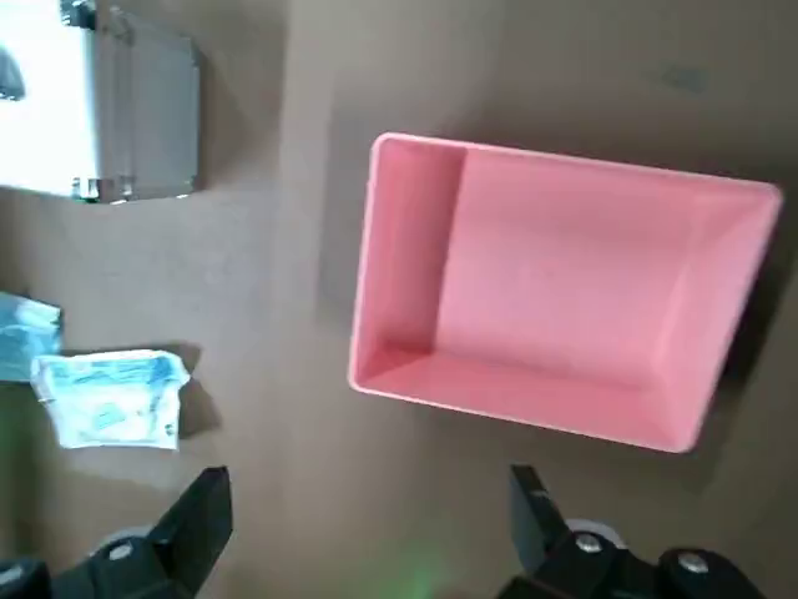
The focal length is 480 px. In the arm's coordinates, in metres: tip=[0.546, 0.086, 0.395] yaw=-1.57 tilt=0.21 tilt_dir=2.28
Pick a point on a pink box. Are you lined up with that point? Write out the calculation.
Pink box: at (544, 290)
Going straight down, the gripper lands at: (451, 263)
Error right in the image ≈ 0.098 m
Error up in the image ≈ -0.026 m
Image right, in the arm's axes = (cos(yaw), sin(yaw)) = (cos(-1.57), sin(-1.57)) = (0.001, -1.000)
Image up, in the arm's axes = (-sin(yaw), cos(yaw)) = (1.000, 0.001)
Move = error right * image right + error up * image up = 0.098 * (0.001, -1.000) + (-0.026) * (1.000, 0.001) = (-0.026, -0.098) m
Goal = tip + move = (0.546, 0.086) + (-0.026, -0.098) = (0.520, -0.012) m
Distance to move = sqrt((-0.026)^2 + (-0.098)^2) = 0.101 m
Lined up (within 0.02 m)? 0.101 >= 0.02, so no
